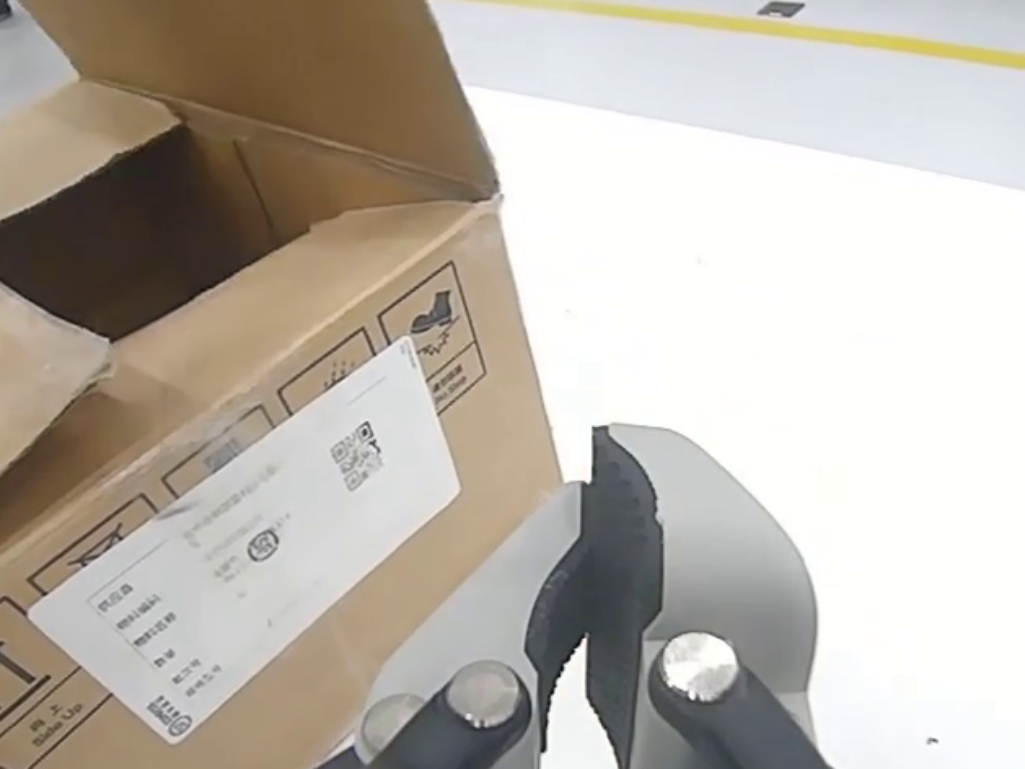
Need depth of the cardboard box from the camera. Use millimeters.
The cardboard box appears at a camera distance of 199 millimeters.
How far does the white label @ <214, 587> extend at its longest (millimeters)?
The overall length of the white label @ <214, 587> works out to 126 millimeters.
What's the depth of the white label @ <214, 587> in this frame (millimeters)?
The white label @ <214, 587> is at a depth of 231 millimeters.
